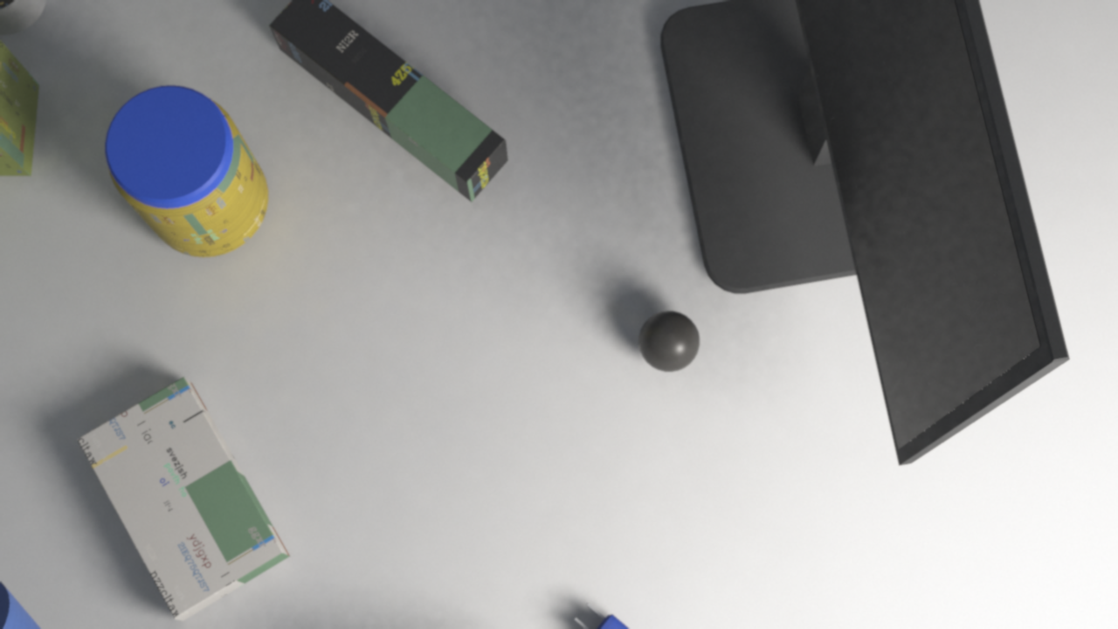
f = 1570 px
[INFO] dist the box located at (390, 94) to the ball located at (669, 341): 10 inches
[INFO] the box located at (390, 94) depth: 44 inches
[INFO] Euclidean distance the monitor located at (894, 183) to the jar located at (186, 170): 18 inches
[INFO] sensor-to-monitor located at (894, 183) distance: 34 inches
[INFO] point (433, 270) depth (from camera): 44 inches
